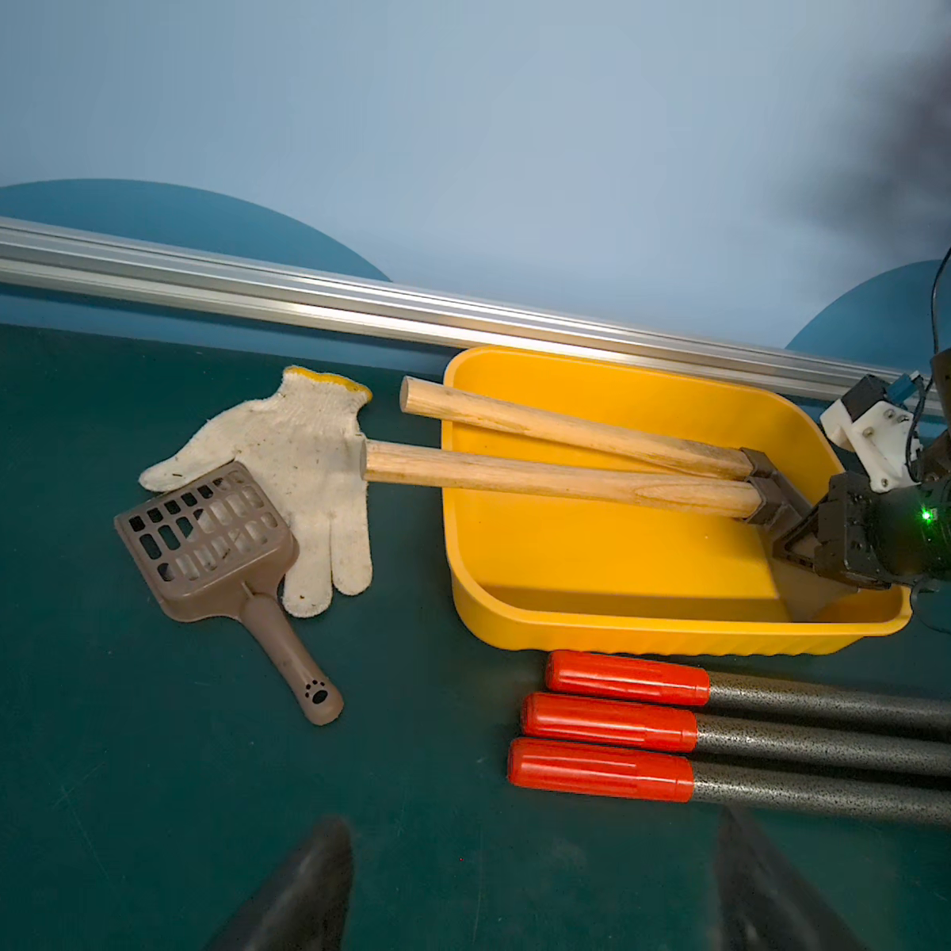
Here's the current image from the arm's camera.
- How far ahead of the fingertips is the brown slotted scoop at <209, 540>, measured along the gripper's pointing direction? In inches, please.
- Close to 8.9 in.
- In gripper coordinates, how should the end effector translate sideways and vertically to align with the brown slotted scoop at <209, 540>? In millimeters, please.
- Go 198 mm to the left and 72 mm down.
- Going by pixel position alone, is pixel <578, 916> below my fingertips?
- Yes.
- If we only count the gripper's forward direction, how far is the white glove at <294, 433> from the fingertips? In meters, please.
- It's 0.332 m.
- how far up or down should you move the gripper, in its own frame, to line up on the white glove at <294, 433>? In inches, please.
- The up/down move of the end effector in its own frame that lines it up with the white glove at <294, 433> is 1.7 in down.
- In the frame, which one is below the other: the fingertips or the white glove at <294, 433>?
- In the frame, the fingertips are below the white glove at <294, 433>.
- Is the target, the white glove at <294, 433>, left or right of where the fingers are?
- The answer is left.
